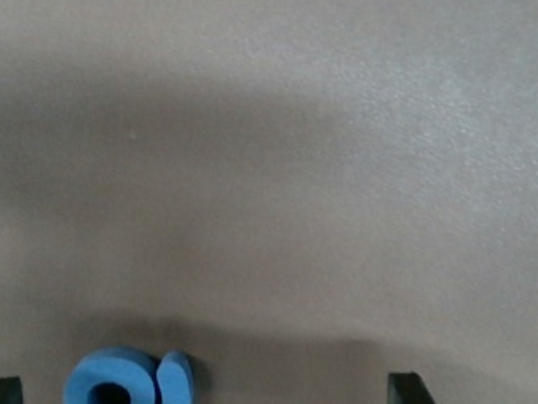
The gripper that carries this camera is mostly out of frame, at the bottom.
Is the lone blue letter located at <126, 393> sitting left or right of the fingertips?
left
